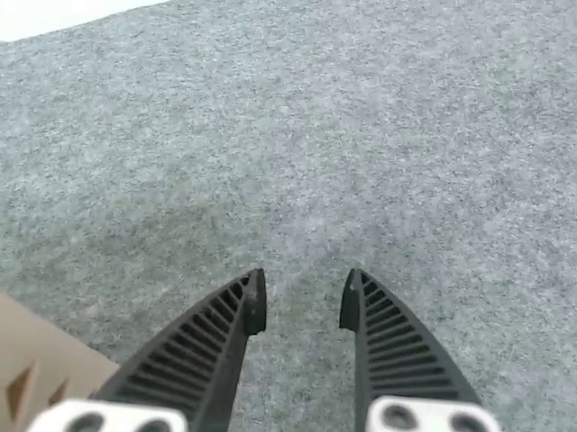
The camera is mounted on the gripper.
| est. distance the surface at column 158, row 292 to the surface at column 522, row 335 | 18.5 centimeters. |
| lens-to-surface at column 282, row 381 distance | 19.5 centimeters. |
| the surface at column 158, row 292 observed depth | 21.9 centimeters. |
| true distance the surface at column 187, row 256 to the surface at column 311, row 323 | 7.8 centimeters. |
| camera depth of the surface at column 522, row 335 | 20.1 centimeters. |
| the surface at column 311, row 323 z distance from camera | 20.9 centimeters. |
